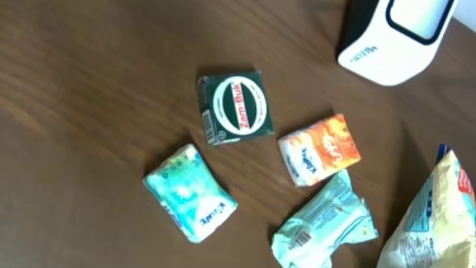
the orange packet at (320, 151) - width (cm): 5
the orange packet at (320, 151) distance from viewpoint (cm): 41
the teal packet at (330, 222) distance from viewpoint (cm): 40
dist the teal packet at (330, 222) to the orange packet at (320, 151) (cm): 7
